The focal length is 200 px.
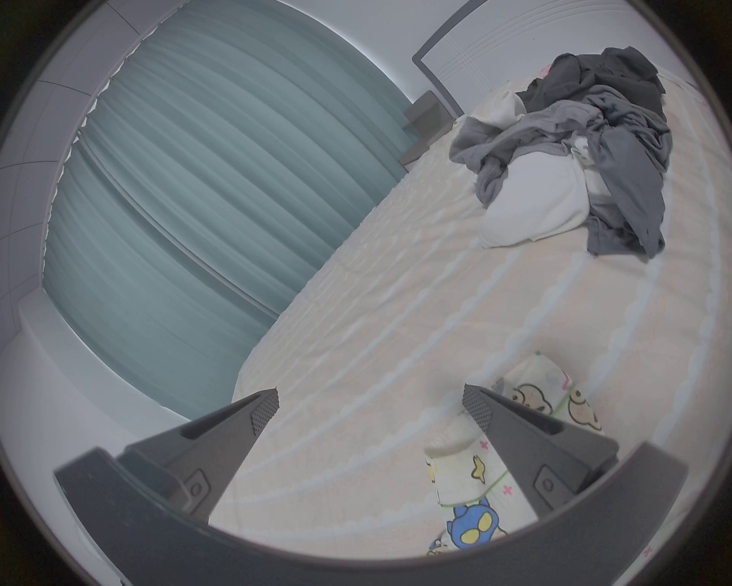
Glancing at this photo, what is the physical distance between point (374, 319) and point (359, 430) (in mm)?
189

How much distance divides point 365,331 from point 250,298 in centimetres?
109.6

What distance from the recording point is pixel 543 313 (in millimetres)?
151

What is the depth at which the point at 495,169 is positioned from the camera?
236 mm

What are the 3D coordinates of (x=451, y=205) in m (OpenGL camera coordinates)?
(0.188, 0.191, -0.391)

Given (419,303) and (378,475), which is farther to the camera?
(419,303)

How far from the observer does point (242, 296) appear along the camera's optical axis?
1.149 m

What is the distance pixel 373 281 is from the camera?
459mm

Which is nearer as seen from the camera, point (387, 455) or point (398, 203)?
point (387, 455)

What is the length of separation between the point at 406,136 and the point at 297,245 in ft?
3.490

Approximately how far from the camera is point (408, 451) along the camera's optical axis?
0.170 meters

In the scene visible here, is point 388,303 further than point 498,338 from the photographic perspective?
Yes

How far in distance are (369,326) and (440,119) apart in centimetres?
128.4

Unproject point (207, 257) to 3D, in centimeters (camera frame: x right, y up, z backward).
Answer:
(-97.3, 21.8, -100.3)

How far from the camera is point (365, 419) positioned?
0.777 ft

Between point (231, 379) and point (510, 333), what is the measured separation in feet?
6.109

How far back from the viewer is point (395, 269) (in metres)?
0.414

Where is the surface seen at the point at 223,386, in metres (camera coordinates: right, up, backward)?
(-1.223, -0.802, -1.377)

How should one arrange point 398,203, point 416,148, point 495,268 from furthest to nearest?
1. point 416,148
2. point 398,203
3. point 495,268

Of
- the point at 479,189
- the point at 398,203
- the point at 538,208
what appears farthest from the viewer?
the point at 398,203

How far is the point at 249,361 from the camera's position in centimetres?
97.8

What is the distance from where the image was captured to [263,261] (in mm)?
1118

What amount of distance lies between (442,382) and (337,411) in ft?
0.591
